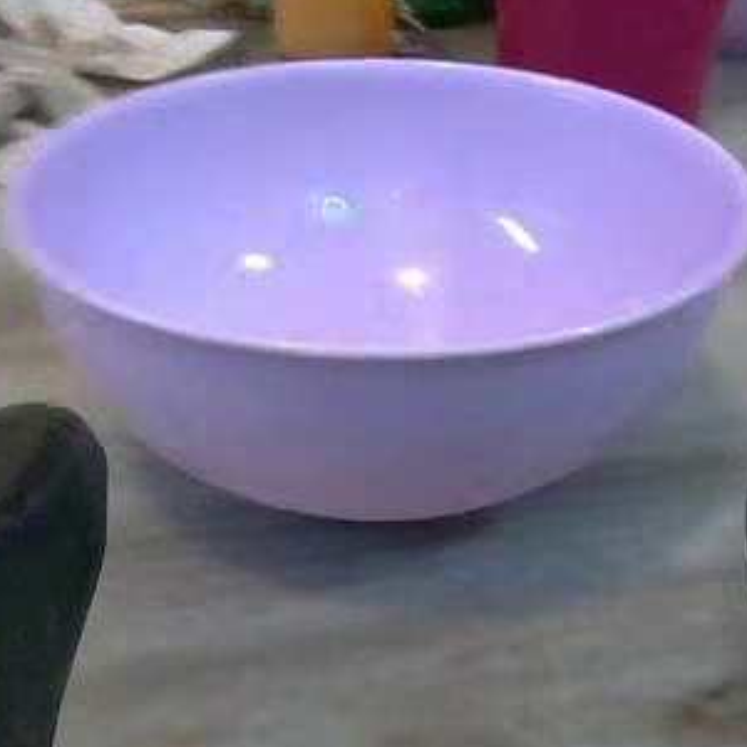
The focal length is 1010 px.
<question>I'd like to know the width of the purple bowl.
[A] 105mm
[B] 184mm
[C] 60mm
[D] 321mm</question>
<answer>[A] 105mm</answer>
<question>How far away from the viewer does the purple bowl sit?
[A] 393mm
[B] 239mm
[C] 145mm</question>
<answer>[B] 239mm</answer>
